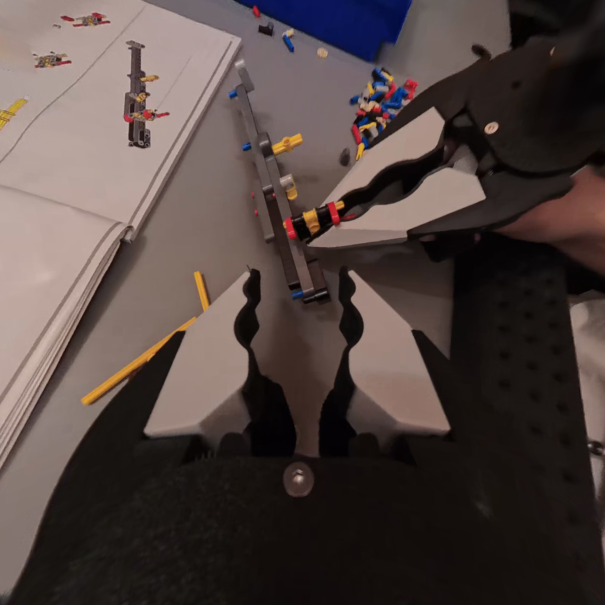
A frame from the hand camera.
- Which one is deeper in the image, the spot at (503,448) or the spot at (407,40)?
[1] the spot at (407,40) [2] the spot at (503,448)
- [1] the spot at (407,40)
- Which one is deeper in the image, the spot at (520,64) or the spot at (567,357)?
[1] the spot at (567,357) [2] the spot at (520,64)
- [1] the spot at (567,357)
- Which one is deeper in the image, the spot at (555,425) or the spot at (357,28)?
[1] the spot at (357,28) [2] the spot at (555,425)
- [1] the spot at (357,28)
- Say the depth of the spot at (547,182).
[1] 12 cm [2] 2 cm [3] 4 cm [4] 7 cm
- [1] 12 cm
